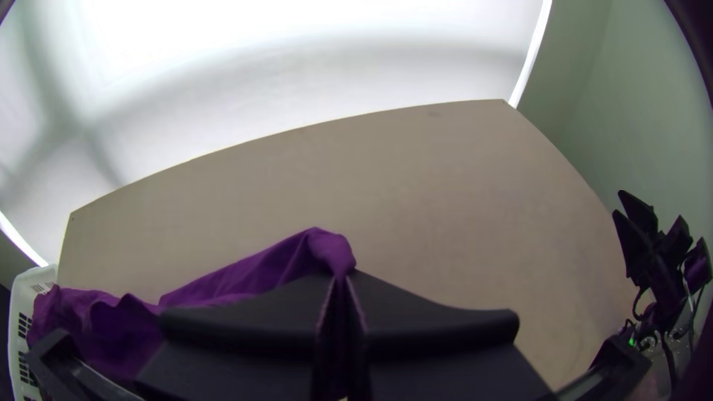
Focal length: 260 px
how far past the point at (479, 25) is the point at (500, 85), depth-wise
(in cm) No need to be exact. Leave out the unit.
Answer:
21
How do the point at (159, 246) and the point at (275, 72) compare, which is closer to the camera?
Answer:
point at (159, 246)
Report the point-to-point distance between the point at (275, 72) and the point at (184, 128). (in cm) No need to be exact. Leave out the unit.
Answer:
22
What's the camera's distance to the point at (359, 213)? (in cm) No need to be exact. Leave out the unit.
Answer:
36
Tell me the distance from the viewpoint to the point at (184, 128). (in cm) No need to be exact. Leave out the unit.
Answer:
45
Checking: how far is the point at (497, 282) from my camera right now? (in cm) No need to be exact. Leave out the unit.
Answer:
29
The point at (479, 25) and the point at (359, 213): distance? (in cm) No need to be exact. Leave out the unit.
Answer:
63
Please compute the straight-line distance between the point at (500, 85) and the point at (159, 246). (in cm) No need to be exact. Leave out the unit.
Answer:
106
